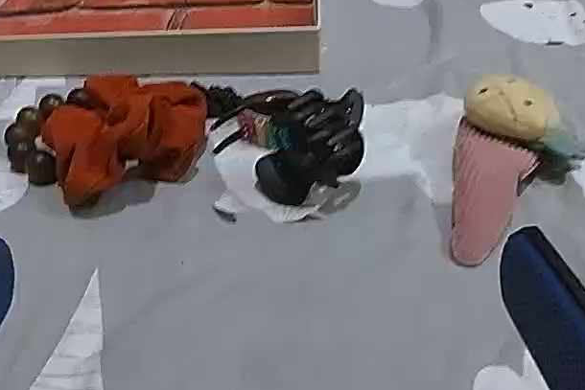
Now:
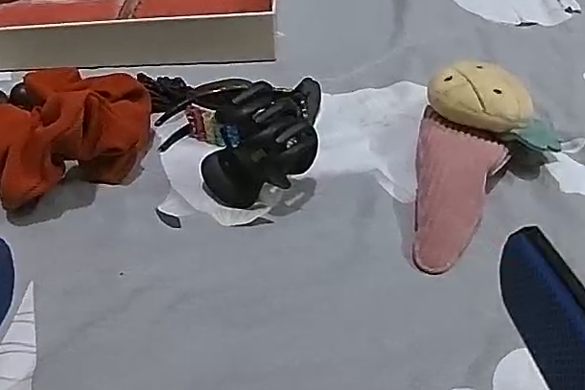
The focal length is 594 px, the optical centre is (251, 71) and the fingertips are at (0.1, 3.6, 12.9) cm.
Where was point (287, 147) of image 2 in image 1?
[335, 151]
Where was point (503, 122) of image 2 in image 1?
[532, 131]
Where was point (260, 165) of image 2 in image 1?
[310, 166]
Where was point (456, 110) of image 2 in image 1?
[490, 120]
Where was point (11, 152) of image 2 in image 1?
[77, 151]
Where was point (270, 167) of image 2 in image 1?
[321, 168]
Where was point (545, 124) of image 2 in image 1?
[570, 134]
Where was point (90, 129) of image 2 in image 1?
[153, 131]
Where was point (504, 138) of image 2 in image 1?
[534, 146]
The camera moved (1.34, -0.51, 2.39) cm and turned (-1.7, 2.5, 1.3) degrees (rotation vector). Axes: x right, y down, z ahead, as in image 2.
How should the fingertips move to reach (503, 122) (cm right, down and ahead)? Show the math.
In image 1: (532, 131)
Lens distortion: too large to triangulate
Depth ≈ 26.4 cm
Right of the camera ≈ 12.0 cm
Down from the camera ≈ 2.4 cm
Offset = (right, down, depth) − fingertips = (12.0, 2.4, 26.4) − (0.1, 3.6, 12.9) = (11.9, -1.2, 13.5) cm
Would the fingertips close on that exact spot? no
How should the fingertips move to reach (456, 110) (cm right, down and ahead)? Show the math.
In image 1: (490, 120)
Lens distortion: large, but it has little effect on this depth
Corrected for the turn = (490, 120) rotated by (1.7, -2.5, -1.3) degrees = (461, 97)
Parallax in y = 97 − 110 = -13 px
Pixels from centre = 97 − 71 = 26 px
Depth = (focal length × move down − pixels from centre × move ahead) / parallax = (594 × (-0.51) − 26 × 2.39) / (-13) = (-302.94 − 62.14) / (-13) = -365.08 / (-13) = 28.1 cm
Right of the camera ≈ 10.1 cm
Down from the camera ≈ 2.0 cm
Offset = (right, down, depth) − fingertips = (10.1, 2.0, 28.1) − (0.1, 3.6, 12.9) = (10.0, -1.6, 15.2) cm
Would the fingertips close on that exact spot? no
